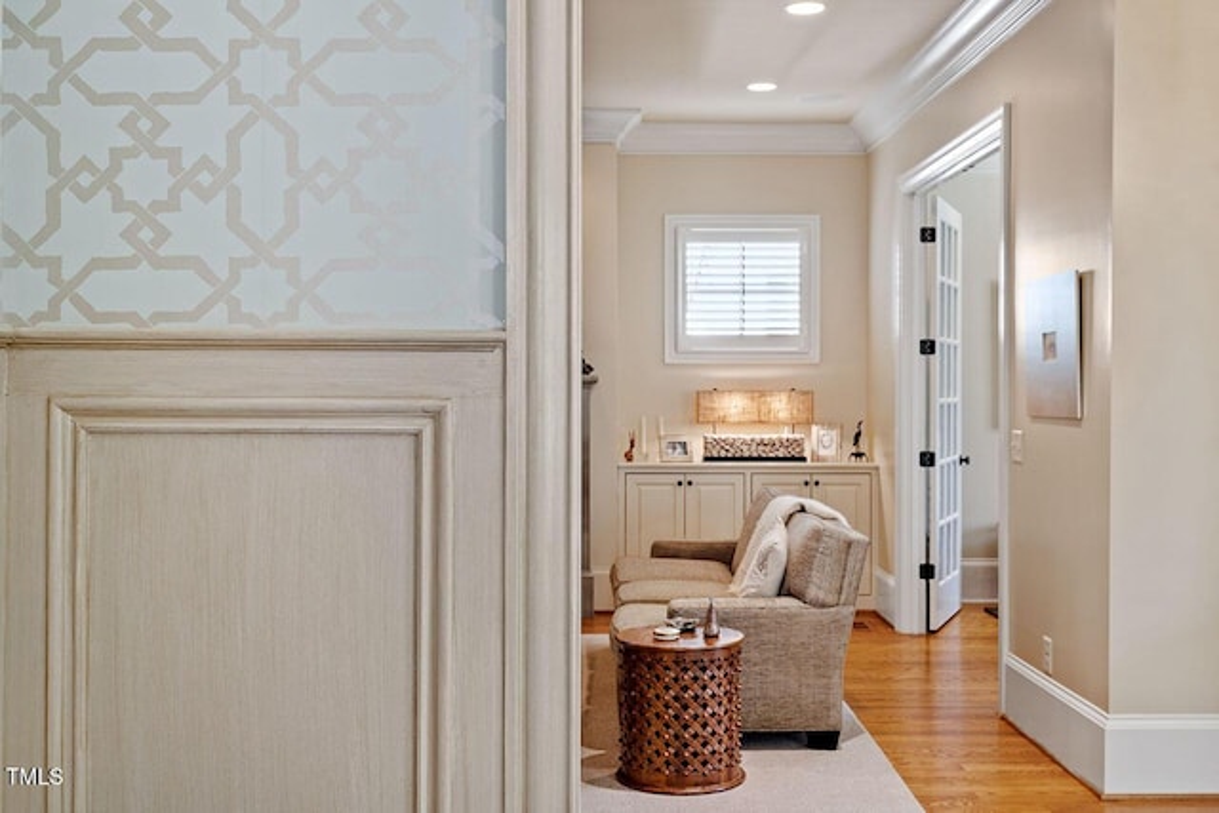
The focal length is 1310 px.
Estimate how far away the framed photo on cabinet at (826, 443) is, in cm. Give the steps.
Edge pixels: (826, 424), (826, 462)
Physical size ≈ 22.7 cm
Apparent size = 462 − 424 = 38 px
Distance from the camera = focal length × physical size / apparent size = 1310 × 22.7 / 38 = 782.6 cm
